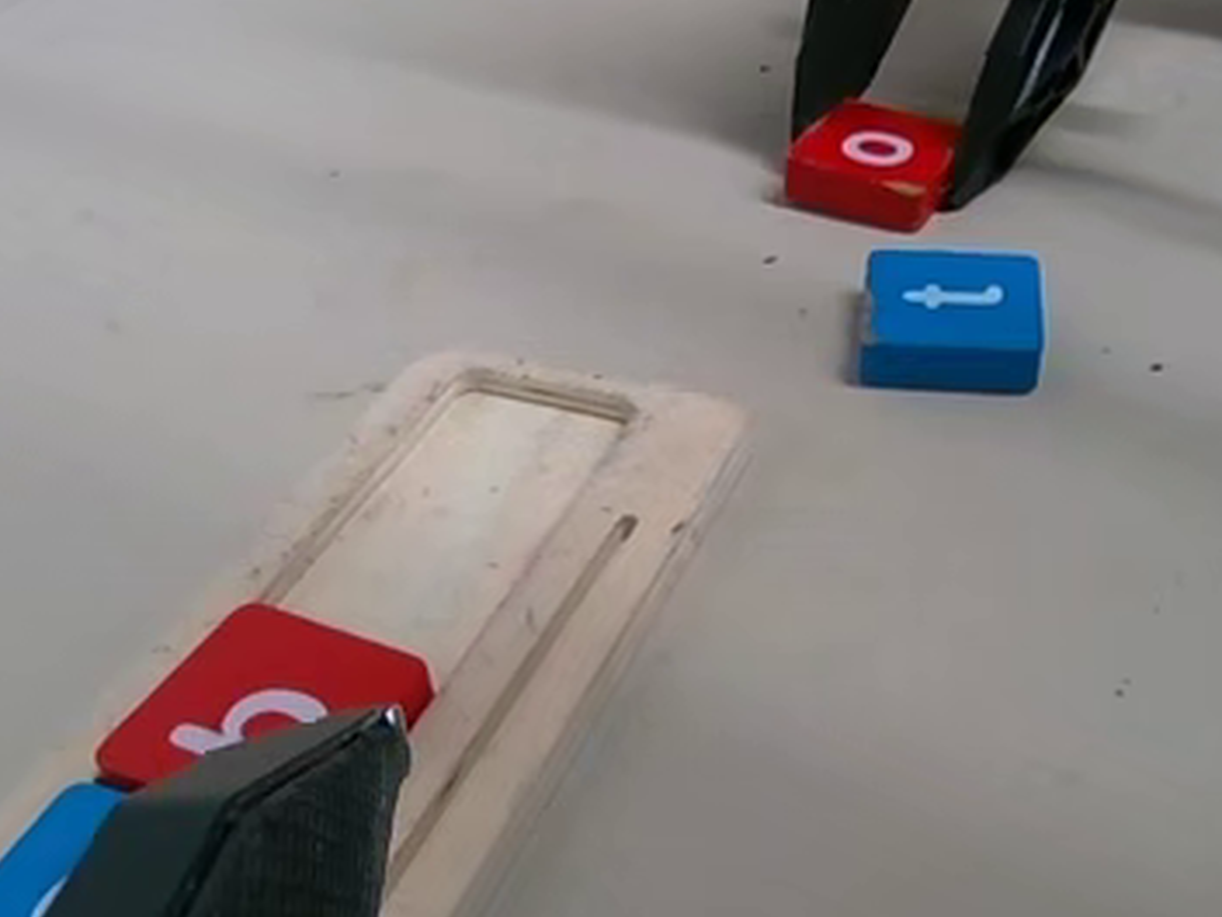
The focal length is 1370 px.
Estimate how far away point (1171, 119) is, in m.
0.31
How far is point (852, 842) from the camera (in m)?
0.17
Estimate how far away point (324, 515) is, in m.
0.21
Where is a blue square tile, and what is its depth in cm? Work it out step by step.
Pixel: (956, 317)
Opposite edges: (866, 317), (1043, 324)
Apparent size = √((1043 − 866)² + (324 − 317)²) = 177 px
Actual size ≈ 3.1 cm
Distance = focal length × actual size ÷ apparent size = 1370 × 3.1 ÷ 177 = 24.0 cm
